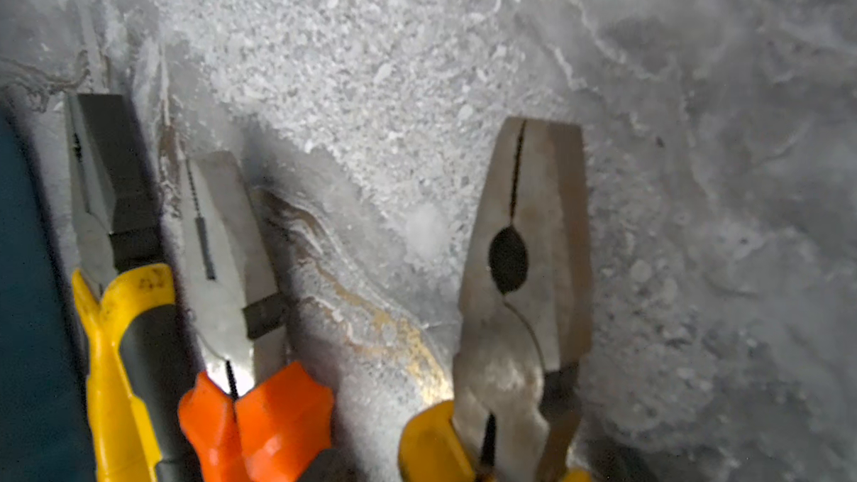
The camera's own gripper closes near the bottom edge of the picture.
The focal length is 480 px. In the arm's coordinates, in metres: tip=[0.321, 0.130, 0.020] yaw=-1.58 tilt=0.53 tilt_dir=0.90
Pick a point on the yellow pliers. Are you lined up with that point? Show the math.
Yellow pliers: pixel (484, 448)
Going straight down, the gripper lands at: (482, 478)
Offset right in the picture ≈ 0.003 m
Offset up in the picture ≈ 0.011 m
Picture right, in the arm's axes = (cos(yaw), sin(yaw)) = (cos(-1.58), sin(-1.58)) = (-0.009, -1.000)
Picture up, in the arm's axes = (-sin(yaw), cos(yaw)) = (1.000, -0.009)
Move = offset right × picture right + offset up × picture up = 0.003 × (-0.009, -1.000) + 0.011 × (1.000, -0.009) = (0.011, -0.003) m
Goal = tip + move = (0.321, 0.130) + (0.011, -0.003) = (0.332, 0.127) m
Distance to move = √(0.011² + (-0.003)²) = 0.011 m
Lined up (within 0.02 m)? 0.011 < 0.02, so yes
